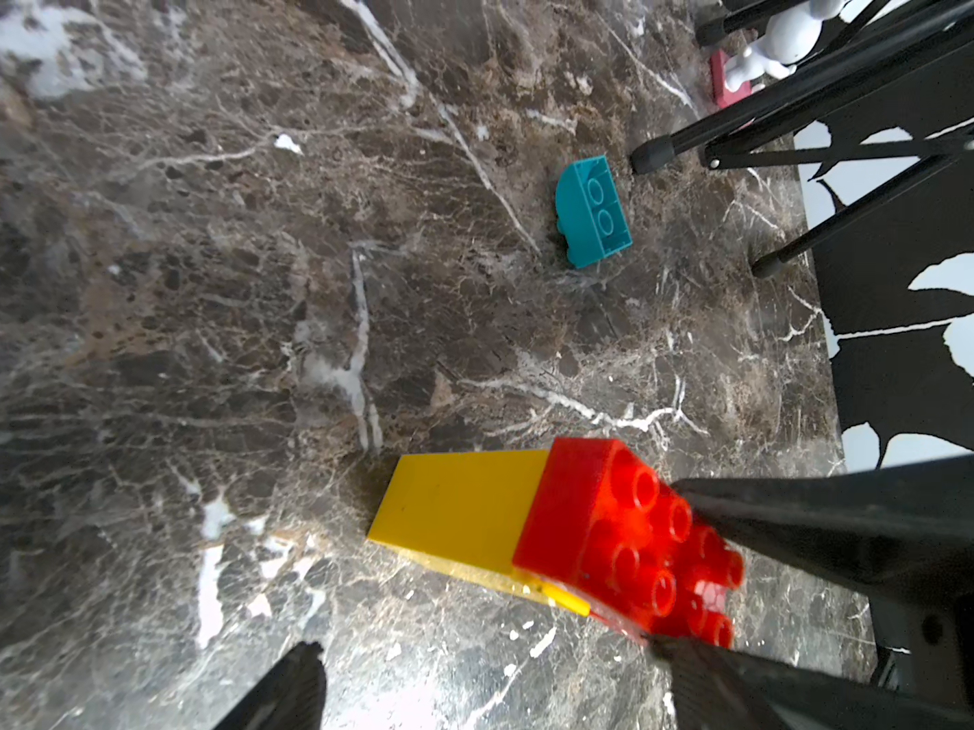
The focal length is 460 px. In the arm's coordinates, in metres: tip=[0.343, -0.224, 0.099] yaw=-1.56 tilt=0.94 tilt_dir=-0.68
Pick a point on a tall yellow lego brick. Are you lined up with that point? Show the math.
Tall yellow lego brick: at (455, 506)
Spot straight below the gripper: (334, 598)
Gap right in the picture ≈ 0.015 m
Gap up in the picture ≈ 0.029 m
Picture right, in the arm's axes = (cos(yaw), sin(yaw)) = (cos(-1.56), sin(-1.56)) = (0.011, -1.000)
Picture up, in the arm's axes = (-sin(yaw), cos(yaw)) = (1.000, 0.011)
Move = gap right * picture right + gap up * picture up = 0.015 * (0.011, -1.000) + 0.029 * (1.000, 0.011) = (0.029, -0.015) m
Goal = tip + move = (0.343, -0.224) + (0.029, -0.015) = (0.372, -0.239) m
Distance to move = sqrt(0.029^2 + (-0.015)^2) = 0.033 m
Lined up (within 0.02 m)? 0.033 >= 0.02, so no
